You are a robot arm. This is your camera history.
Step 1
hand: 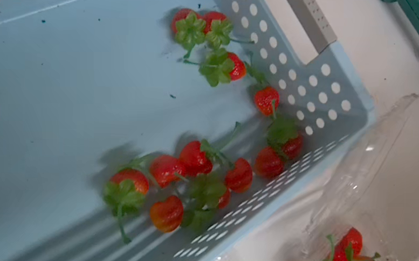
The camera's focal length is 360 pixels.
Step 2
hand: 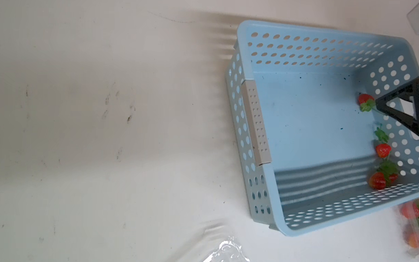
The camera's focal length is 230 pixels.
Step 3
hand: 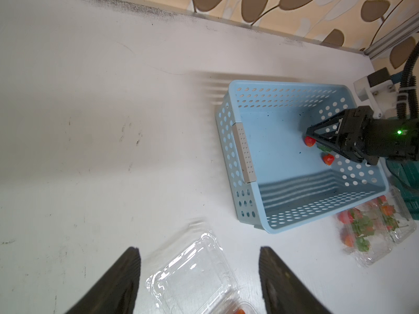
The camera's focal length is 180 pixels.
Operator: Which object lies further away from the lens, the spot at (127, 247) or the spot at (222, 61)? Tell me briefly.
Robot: the spot at (222, 61)
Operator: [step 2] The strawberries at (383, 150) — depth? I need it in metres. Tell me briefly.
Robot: Depth: 0.340 m.
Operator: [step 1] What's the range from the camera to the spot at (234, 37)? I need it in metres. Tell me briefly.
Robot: 0.336 m or so.
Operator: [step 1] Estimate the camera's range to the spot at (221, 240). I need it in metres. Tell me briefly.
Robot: Depth: 0.193 m.
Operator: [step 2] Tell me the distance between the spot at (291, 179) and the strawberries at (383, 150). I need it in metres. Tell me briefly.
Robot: approx 0.176 m
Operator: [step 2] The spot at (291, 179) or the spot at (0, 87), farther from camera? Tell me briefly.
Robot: That's the spot at (291, 179).
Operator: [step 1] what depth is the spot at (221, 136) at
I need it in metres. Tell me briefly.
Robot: I'd estimate 0.299 m.
